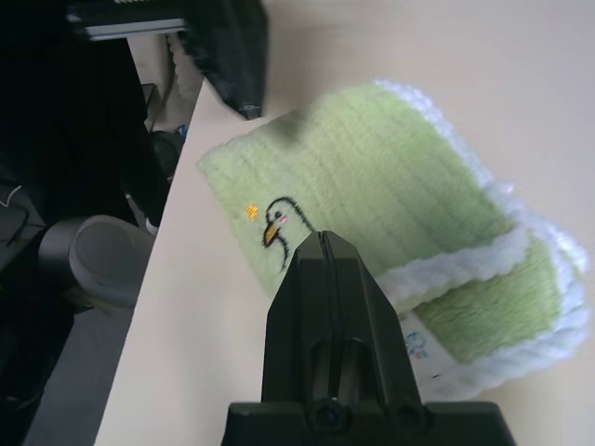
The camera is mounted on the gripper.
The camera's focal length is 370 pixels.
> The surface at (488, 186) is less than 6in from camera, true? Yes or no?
no
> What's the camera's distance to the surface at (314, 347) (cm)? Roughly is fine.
8cm
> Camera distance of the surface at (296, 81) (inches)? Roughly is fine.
11in
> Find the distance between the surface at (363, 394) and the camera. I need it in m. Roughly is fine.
0.07m
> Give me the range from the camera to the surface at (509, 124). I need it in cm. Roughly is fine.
22cm
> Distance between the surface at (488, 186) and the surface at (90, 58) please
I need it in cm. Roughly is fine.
58cm
